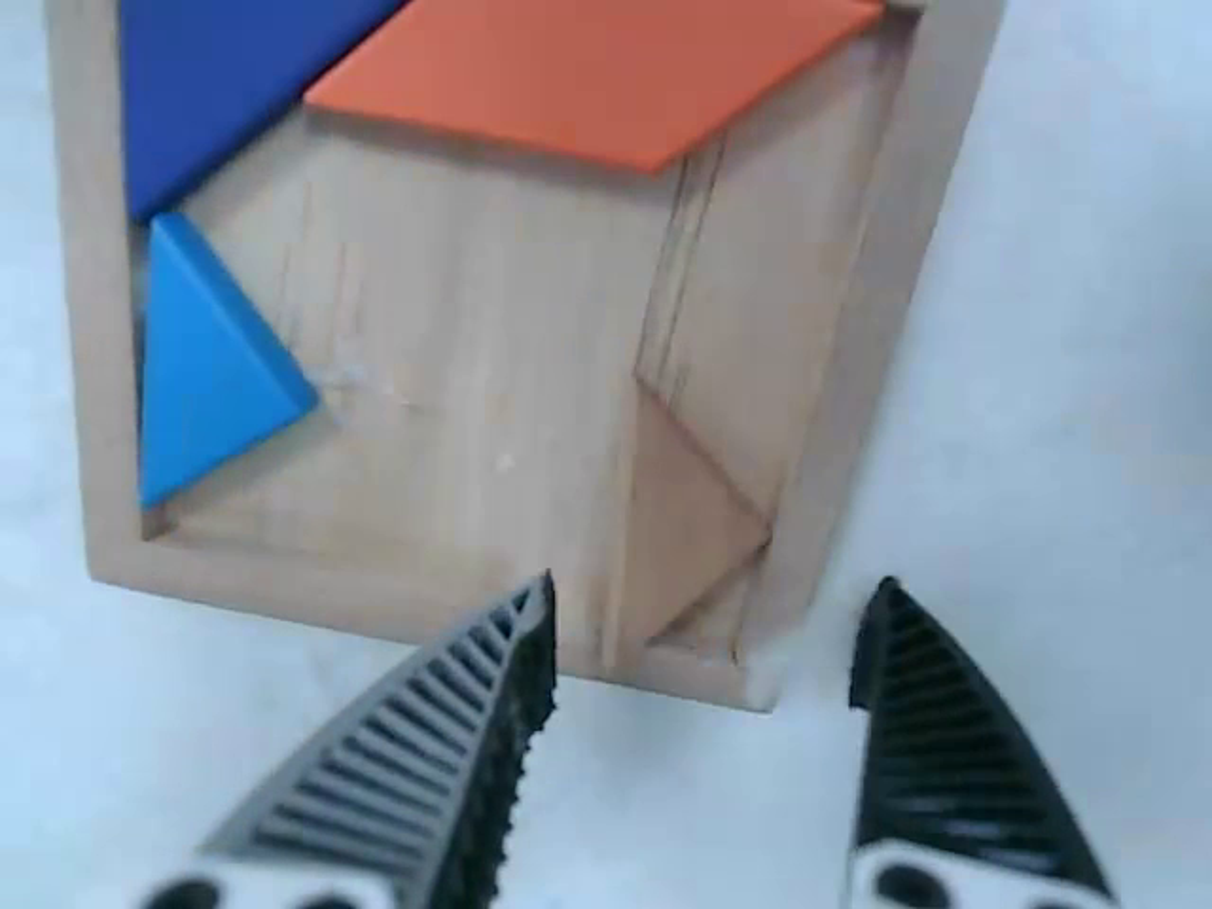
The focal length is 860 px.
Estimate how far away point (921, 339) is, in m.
0.13
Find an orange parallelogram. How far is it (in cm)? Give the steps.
Location: (589, 78)
Edge pixels: (311, 86), (777, 86)
Span in pixels = 777 − 311 = 466 px
Actual span ≈ 6.0 cm
Distance from the camera = focal length × actual span ÷ span in pixels = 860 × 6.0 ÷ 466 = 11.1 cm
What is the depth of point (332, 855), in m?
0.08
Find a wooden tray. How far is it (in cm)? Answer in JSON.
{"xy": [856, 322], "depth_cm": 12.6}
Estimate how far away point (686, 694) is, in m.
0.15
